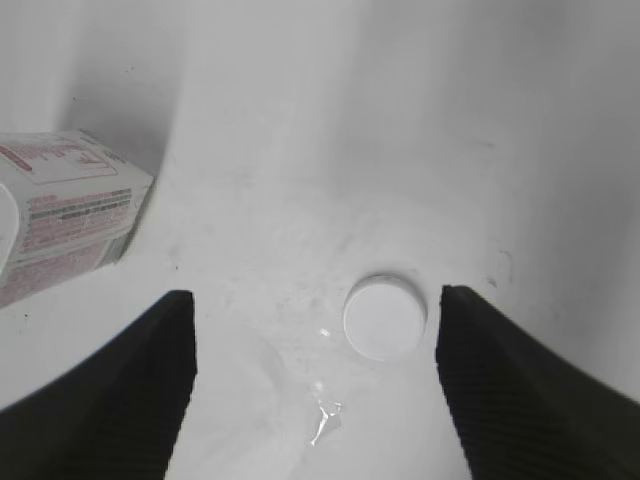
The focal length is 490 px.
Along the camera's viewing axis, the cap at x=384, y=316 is 23.5 cm out.
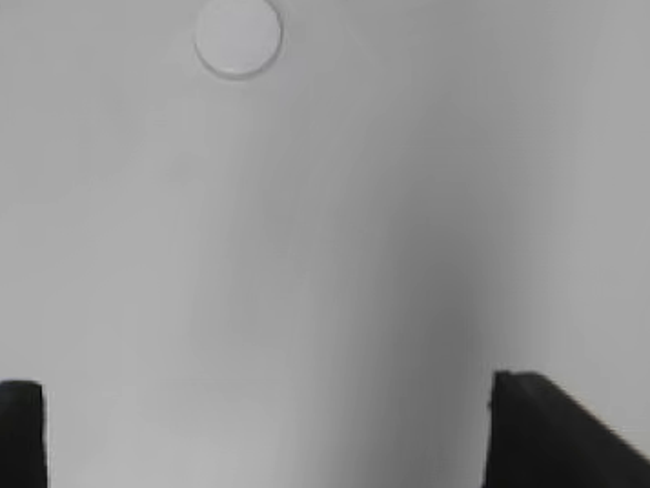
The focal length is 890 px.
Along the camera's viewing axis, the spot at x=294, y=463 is 38.3 cm out.
